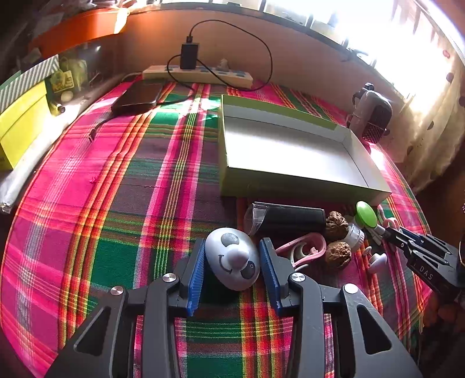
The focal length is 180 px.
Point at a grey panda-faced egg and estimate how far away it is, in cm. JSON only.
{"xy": [231, 253], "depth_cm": 10.6}
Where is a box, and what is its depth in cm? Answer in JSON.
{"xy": [275, 151], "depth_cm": 21.6}
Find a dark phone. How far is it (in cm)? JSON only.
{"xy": [141, 97], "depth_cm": 22.7}
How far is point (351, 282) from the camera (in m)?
0.13
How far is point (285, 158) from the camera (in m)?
0.21
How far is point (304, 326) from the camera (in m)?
0.05
